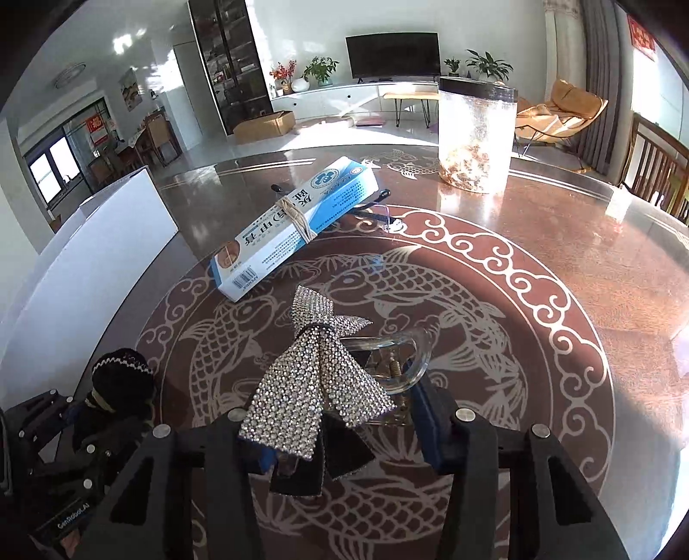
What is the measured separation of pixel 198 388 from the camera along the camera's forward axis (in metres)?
0.145

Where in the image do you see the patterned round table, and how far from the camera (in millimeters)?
[560,258], 169 millimeters

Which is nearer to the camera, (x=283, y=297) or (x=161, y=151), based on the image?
(x=283, y=297)

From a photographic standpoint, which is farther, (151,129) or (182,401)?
(151,129)

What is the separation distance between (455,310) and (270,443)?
13.3 centimetres

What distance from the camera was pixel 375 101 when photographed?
2.066 metres

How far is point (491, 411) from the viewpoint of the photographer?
113 mm

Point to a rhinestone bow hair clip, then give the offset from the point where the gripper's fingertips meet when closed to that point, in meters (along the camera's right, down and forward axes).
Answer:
(318, 379), offset (-0.010, -0.010, -0.049)

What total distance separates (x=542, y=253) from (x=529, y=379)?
11.5cm

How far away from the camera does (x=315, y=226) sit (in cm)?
18.4

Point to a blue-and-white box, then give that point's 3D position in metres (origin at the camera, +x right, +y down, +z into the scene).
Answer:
(289, 227), at (-0.041, -0.047, 0.177)

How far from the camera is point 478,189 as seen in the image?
240 mm

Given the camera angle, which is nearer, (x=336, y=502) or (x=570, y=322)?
(x=336, y=502)

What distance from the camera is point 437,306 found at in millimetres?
160

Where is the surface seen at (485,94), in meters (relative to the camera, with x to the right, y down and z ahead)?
(0.126, -0.186, 0.166)

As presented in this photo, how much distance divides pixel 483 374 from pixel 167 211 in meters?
0.361

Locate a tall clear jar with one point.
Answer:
(476, 138)

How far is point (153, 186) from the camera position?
232 mm

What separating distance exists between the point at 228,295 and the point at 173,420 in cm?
9.8

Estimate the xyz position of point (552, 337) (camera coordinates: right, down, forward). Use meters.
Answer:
(0.129, 0.026, 0.130)

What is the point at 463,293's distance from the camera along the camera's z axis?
163 mm
